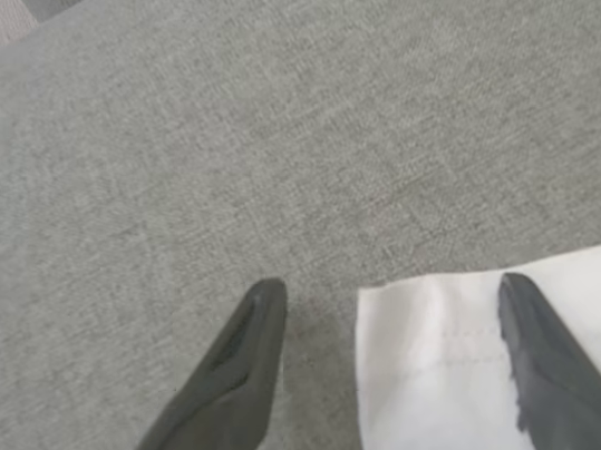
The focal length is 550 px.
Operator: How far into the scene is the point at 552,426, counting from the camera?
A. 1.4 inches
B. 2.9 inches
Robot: B.
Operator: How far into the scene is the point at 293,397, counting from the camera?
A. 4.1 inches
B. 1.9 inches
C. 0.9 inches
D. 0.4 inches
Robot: A.
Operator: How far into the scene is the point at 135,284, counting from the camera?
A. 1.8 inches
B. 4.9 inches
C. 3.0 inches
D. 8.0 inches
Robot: B.
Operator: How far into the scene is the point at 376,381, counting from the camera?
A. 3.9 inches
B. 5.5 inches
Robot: A.
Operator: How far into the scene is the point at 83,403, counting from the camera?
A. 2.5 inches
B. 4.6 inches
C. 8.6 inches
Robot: B.
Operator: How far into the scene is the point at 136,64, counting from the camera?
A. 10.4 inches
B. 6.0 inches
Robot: B.
